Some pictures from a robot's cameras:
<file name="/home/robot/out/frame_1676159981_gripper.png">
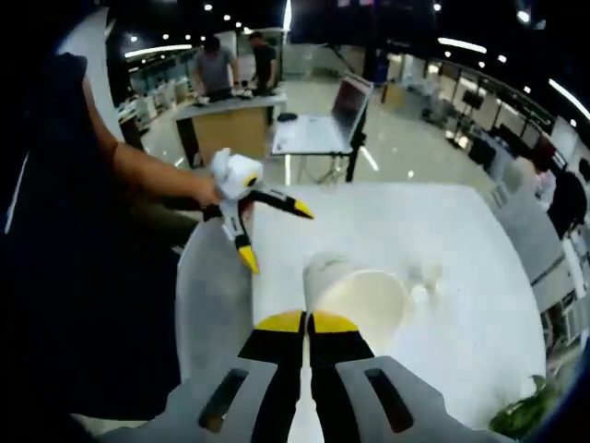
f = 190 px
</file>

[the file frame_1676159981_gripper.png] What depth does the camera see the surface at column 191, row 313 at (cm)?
29.3cm.

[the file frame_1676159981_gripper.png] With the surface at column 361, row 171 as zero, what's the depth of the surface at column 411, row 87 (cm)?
136.9cm.

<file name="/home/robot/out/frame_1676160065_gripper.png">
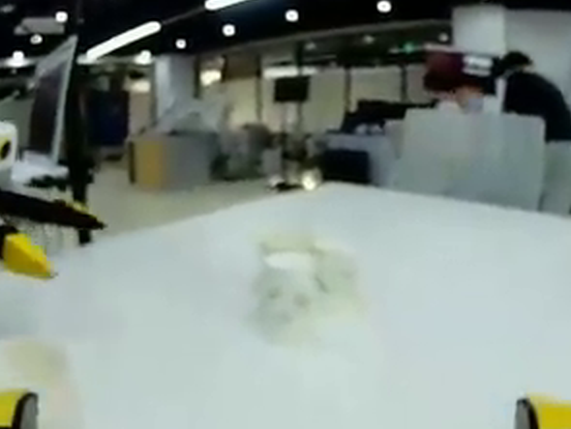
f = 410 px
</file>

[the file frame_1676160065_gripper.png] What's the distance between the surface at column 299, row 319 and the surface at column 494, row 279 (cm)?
33.1cm.

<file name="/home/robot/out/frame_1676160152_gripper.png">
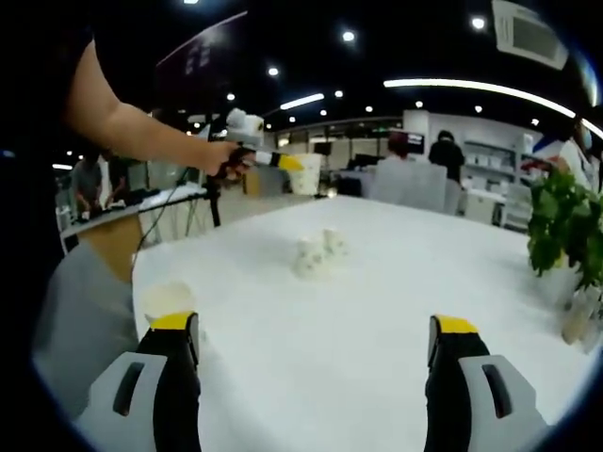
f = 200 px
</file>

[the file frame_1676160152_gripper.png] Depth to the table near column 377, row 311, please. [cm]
29.8cm.

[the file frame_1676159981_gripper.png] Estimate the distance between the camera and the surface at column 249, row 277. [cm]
48.7cm.

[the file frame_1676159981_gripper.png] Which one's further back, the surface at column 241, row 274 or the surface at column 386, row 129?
The surface at column 386, row 129.

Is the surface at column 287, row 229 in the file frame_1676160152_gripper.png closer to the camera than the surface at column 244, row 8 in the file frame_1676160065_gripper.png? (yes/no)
Yes.

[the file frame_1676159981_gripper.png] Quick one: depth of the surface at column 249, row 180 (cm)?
28.7cm.

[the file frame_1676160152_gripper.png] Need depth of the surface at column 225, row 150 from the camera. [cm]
35.7cm.

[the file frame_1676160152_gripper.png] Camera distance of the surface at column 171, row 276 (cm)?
37.9cm.

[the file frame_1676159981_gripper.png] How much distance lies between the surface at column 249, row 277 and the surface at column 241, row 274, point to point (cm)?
2.8cm.

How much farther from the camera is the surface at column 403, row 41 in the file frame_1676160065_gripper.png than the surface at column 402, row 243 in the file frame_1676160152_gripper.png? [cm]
467.4cm.

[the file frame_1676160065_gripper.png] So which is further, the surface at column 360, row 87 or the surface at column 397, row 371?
The surface at column 360, row 87.

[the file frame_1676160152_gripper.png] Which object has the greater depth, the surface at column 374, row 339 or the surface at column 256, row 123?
The surface at column 256, row 123.

